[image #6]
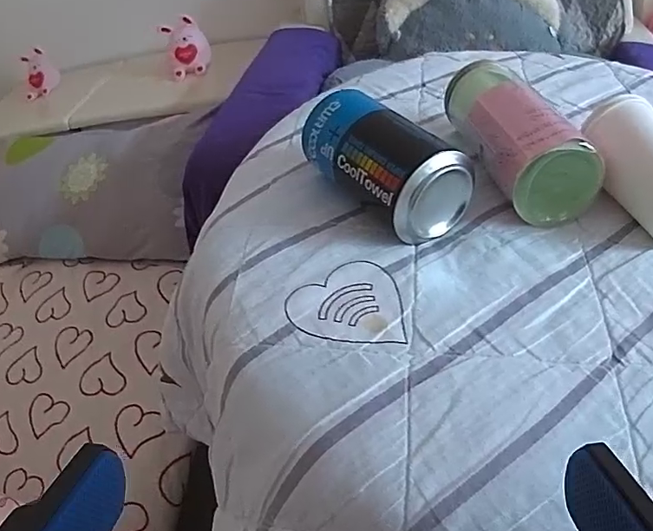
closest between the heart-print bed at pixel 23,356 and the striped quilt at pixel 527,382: the striped quilt
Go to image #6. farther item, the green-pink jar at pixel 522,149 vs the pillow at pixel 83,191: the pillow
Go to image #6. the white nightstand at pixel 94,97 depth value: 129 cm
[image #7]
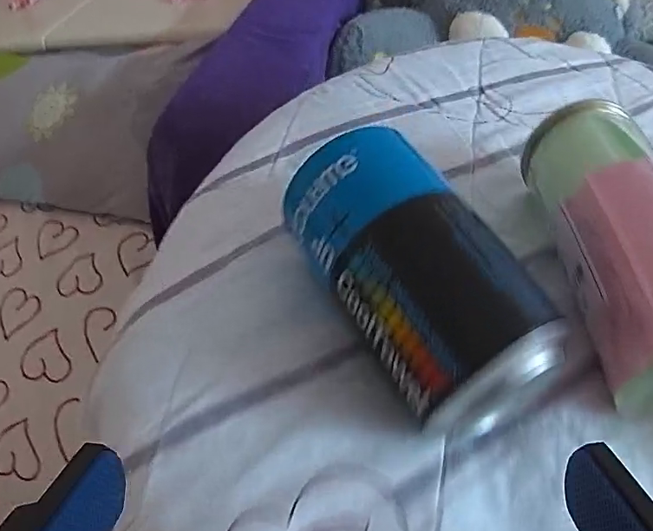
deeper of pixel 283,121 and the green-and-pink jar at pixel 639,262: pixel 283,121
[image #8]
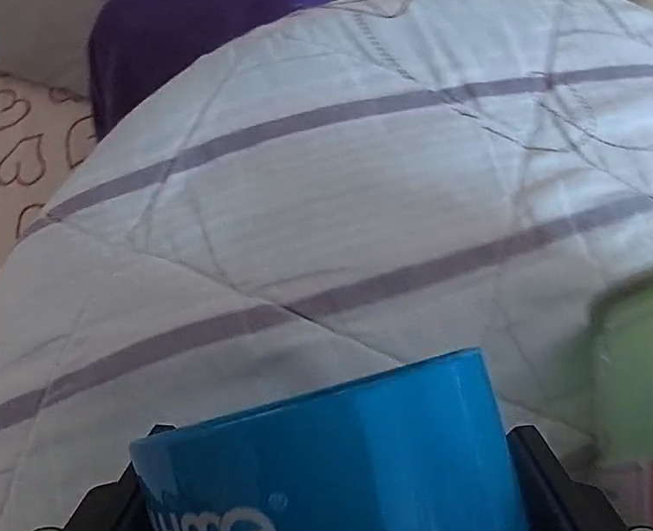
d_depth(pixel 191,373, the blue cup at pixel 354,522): 7 cm
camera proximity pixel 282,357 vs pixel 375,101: pixel 282,357
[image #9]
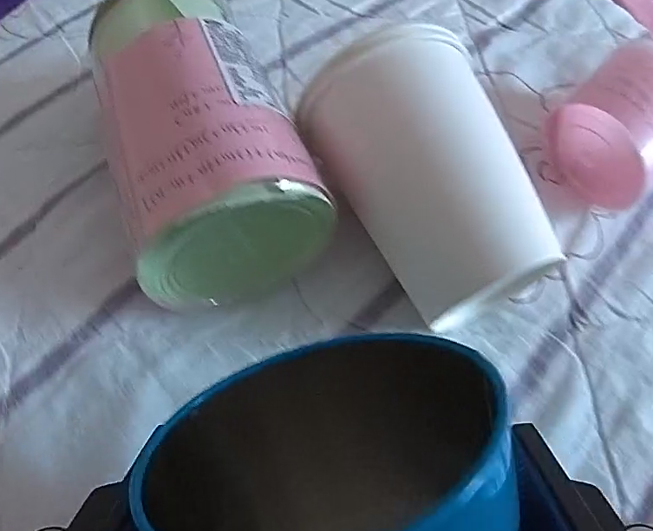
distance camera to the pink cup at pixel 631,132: 18 cm
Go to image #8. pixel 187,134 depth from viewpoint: 17 cm
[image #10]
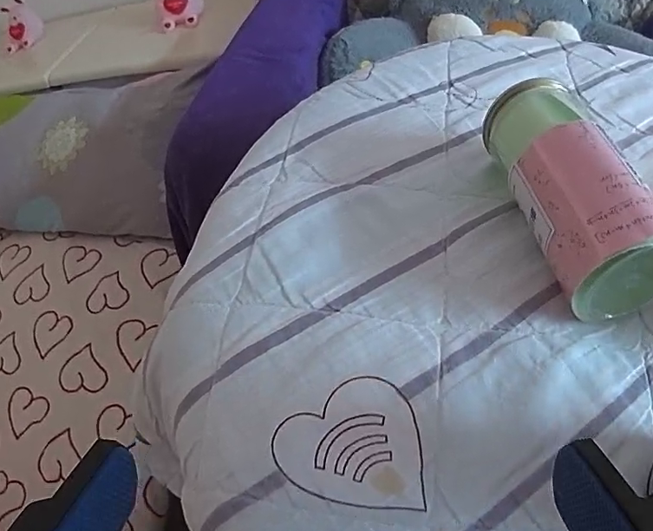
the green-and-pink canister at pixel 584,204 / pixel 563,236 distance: 2 cm
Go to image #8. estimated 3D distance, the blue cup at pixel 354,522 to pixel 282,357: 8 cm
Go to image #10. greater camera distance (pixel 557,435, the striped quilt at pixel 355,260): the striped quilt at pixel 355,260
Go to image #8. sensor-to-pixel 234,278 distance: 15 cm
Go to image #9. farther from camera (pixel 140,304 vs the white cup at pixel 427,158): pixel 140,304
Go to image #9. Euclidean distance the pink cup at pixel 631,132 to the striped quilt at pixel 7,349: 26 cm
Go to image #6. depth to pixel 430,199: 31 cm
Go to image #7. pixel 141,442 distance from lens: 19 cm
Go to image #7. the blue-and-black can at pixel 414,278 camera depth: 17 cm
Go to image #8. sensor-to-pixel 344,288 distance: 15 cm
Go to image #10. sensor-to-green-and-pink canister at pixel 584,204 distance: 23 cm
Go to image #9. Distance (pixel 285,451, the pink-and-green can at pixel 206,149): 9 cm
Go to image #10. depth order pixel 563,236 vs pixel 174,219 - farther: pixel 174,219
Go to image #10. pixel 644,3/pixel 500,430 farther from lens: pixel 644,3
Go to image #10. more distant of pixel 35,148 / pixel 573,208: pixel 35,148
